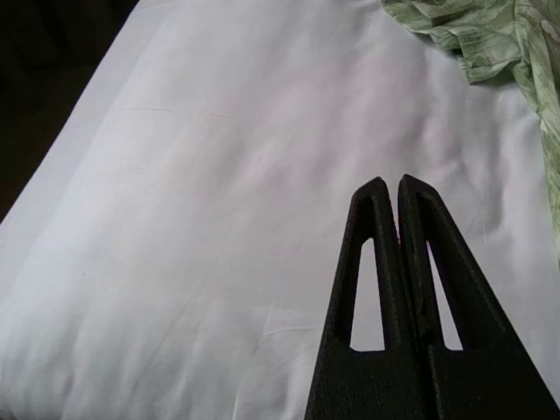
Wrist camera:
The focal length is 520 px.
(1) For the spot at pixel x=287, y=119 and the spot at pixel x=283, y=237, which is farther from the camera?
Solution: spot at pixel x=287, y=119
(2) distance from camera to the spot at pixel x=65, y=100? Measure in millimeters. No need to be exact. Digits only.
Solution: 1461
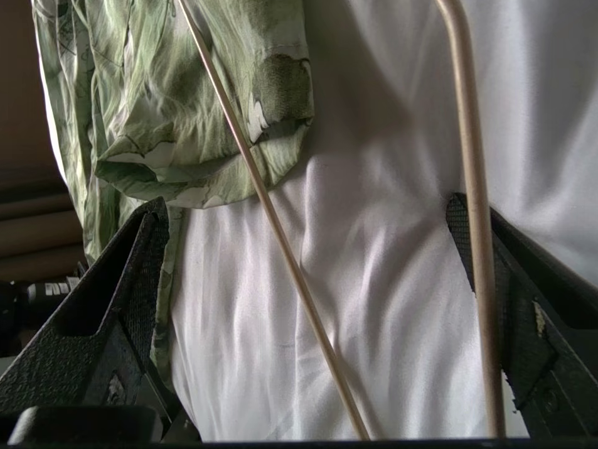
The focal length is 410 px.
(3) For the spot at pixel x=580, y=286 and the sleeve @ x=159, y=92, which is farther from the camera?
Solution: sleeve @ x=159, y=92
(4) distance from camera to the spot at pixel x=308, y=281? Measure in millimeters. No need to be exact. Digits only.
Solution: 160
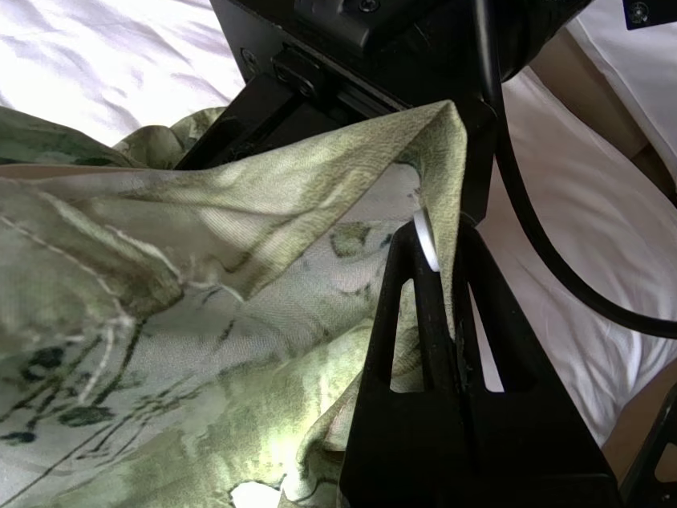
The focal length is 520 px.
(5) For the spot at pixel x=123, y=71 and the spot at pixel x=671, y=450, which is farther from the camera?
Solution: spot at pixel x=123, y=71
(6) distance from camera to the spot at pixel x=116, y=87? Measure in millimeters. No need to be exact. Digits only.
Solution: 431
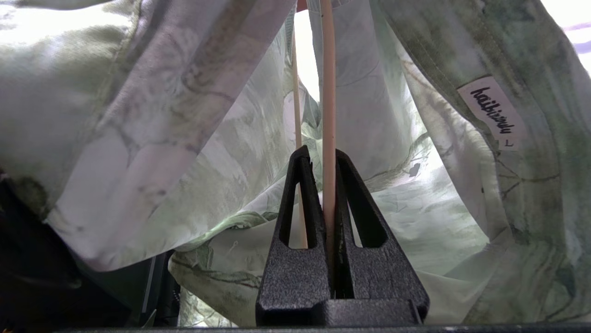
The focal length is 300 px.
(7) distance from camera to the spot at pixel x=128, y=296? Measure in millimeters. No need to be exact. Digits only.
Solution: 333
